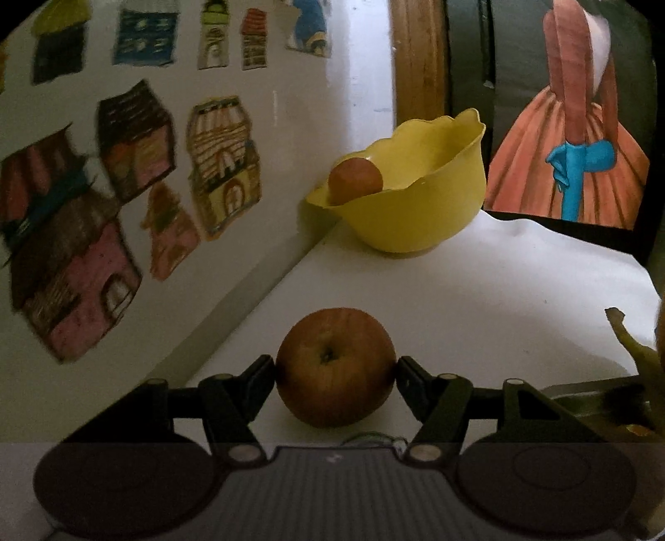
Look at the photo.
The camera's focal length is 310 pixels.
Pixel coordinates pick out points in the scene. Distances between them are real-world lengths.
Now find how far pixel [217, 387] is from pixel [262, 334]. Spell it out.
Fifteen centimetres
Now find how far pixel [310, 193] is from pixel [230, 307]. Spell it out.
Seventeen centimetres
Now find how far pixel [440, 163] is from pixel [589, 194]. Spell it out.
Sixty-one centimetres
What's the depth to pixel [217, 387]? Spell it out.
Ten centimetres
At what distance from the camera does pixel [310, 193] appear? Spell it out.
Thirty-five centimetres
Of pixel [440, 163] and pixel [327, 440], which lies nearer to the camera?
Pixel [327, 440]
